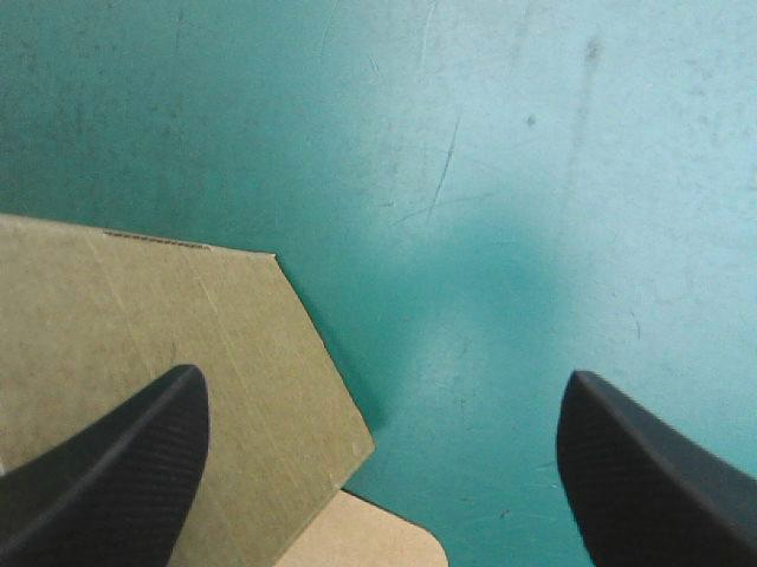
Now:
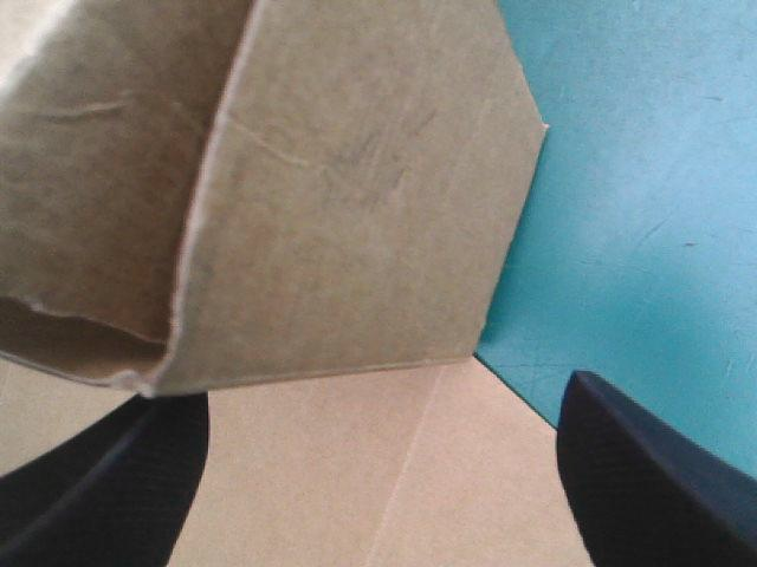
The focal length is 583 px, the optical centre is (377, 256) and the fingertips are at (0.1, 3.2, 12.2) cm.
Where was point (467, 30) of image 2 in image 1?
[146, 277]
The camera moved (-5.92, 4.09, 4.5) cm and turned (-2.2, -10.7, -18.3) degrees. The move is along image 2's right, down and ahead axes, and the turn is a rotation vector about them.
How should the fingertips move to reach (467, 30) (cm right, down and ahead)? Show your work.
Match in image 1: (146, 277)
Lens distortion: small
Without the rotation = (146, 277) rotated by (2.2, 10.7, 18.3) degrees = (271, 201)
Disparity in x = 271 - 467 = -196 px
Pixels from centre = 271 - 377 = -106 px
Depth = (focal length · move right - pixels from centre · move ahead) / disparity = (583 · (-5.92) - (-106) · 4.5) / (-196) = (-3451.36 - (-477)) / (-196) = -2974.36 / (-196) = 15.2 cm
Right of the camera = (x - centre x) · depth / focal length = (467 - 377) · 15.2 / 583 = 2.3 cm
Down from the camera = (y - centre y) · depth / focal length = (30 - 256) · 15.2 / 583 = -5.9 cm
From the fingertips = (right, down, depth) - fingertips = (2.3, -5.9, 15.2) - (0.1, 3.2, 12.2) = (2.2, -9.1, 3.0) cm
Is that point where the fingertips would close? no
